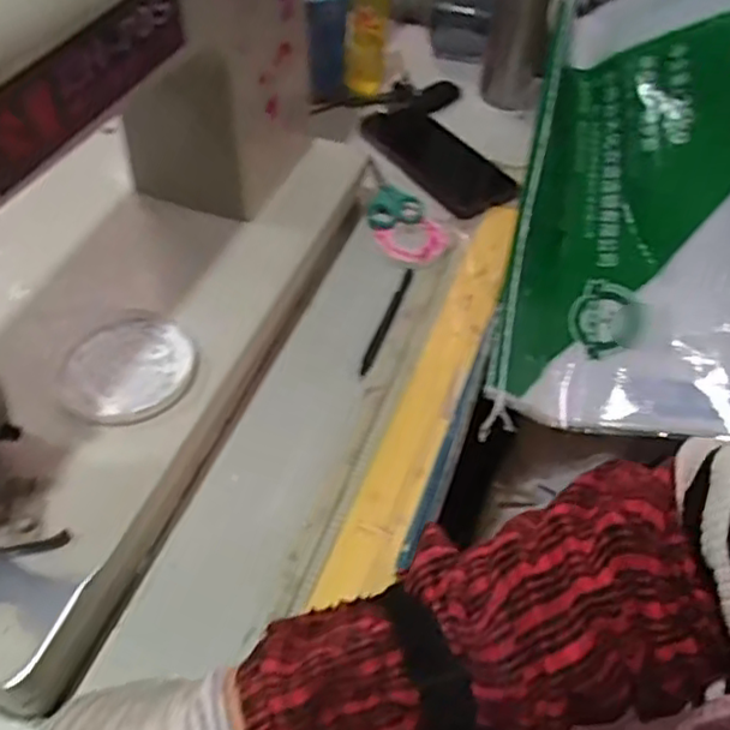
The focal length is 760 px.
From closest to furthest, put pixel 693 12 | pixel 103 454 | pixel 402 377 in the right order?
pixel 103 454 → pixel 402 377 → pixel 693 12

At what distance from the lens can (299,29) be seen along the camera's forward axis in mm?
599

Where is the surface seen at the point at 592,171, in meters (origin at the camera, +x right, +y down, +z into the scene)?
(0.229, -0.195, 0.768)

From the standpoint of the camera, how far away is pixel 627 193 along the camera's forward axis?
74.2 cm

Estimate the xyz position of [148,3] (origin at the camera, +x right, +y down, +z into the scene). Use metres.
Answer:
(-0.116, -0.193, 0.408)

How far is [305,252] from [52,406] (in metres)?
0.251

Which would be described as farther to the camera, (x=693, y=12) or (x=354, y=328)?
(x=693, y=12)

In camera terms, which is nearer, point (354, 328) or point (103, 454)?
point (103, 454)

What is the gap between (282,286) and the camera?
0.624 m

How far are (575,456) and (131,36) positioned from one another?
1.803 feet

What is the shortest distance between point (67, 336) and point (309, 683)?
12.54 inches

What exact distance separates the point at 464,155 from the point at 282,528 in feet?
1.456

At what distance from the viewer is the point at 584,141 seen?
2.517ft

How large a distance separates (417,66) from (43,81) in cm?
63.3

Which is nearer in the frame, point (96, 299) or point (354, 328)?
point (96, 299)

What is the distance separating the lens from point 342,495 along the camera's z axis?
19.88 inches

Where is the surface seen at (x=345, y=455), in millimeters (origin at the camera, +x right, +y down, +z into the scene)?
(-14, 63, 534)

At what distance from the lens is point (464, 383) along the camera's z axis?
578 millimetres

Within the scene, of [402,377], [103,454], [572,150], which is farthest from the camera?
[572,150]

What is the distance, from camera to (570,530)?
0.335 meters

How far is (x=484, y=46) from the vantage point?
89.8 cm

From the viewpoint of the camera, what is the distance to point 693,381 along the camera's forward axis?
2.198 ft

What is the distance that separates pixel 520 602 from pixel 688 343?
421mm
